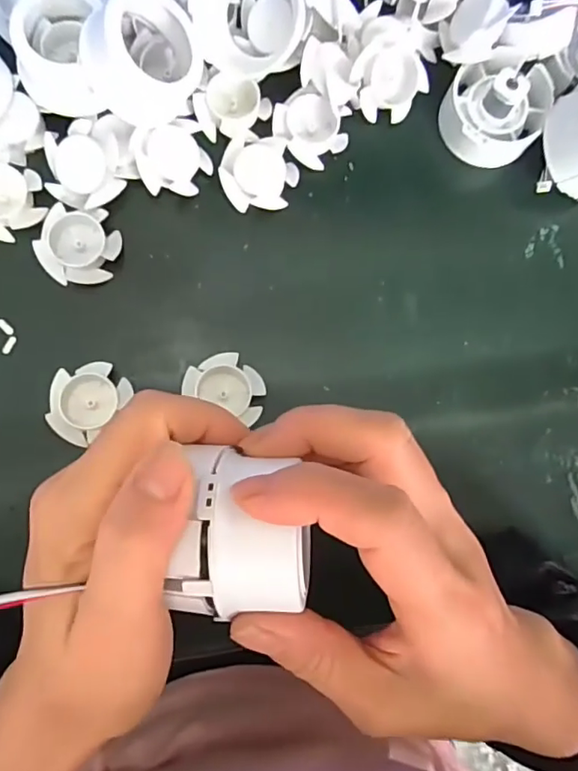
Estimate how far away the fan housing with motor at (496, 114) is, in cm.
29.6
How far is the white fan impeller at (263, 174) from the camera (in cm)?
29.5
